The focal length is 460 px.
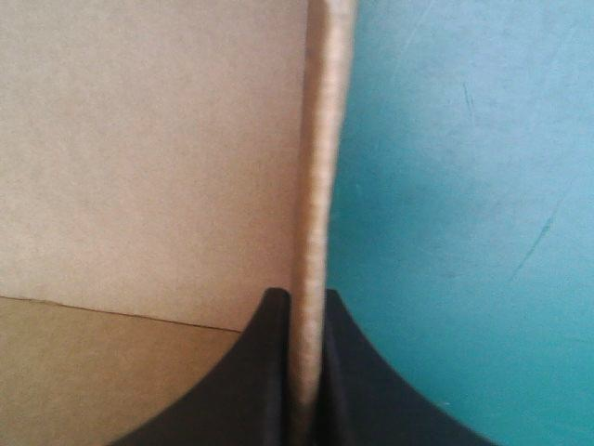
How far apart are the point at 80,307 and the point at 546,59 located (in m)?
0.195

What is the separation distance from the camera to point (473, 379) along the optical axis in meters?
0.177

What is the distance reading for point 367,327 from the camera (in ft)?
0.579

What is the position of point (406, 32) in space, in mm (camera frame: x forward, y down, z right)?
(146, -53, 35)

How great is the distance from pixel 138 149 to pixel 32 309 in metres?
0.087

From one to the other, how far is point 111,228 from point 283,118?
0.080 metres

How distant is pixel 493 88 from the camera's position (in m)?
0.148

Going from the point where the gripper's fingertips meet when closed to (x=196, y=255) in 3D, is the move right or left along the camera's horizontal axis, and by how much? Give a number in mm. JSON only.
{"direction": "left", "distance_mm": 40}

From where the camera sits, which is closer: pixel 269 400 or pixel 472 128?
pixel 269 400

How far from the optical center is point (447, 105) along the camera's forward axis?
15.1cm

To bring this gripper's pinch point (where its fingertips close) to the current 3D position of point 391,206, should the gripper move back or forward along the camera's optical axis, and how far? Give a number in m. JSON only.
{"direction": "forward", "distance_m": 0.040}

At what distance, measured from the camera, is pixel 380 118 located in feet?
0.506

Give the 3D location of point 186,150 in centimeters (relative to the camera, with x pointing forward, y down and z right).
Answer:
(16.2, -1.8, -3.9)

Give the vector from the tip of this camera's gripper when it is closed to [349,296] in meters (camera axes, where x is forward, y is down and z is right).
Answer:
(0.051, 0.004, 0.019)

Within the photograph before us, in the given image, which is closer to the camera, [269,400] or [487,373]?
[269,400]

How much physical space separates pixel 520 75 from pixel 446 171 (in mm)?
37

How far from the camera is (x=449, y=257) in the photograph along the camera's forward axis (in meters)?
0.165

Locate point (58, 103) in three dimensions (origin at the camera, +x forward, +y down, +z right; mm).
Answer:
(160, -34, -82)

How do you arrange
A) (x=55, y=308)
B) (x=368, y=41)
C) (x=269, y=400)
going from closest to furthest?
(x=269, y=400) < (x=368, y=41) < (x=55, y=308)

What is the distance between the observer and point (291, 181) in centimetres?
16.2

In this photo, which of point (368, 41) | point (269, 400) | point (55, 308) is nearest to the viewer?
point (269, 400)

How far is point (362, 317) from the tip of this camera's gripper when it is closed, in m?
0.060

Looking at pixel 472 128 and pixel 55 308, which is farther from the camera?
pixel 55 308

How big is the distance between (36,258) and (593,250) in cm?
20.8

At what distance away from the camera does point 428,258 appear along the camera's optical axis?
0.166 m

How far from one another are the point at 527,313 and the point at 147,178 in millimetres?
147

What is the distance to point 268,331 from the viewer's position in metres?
0.094
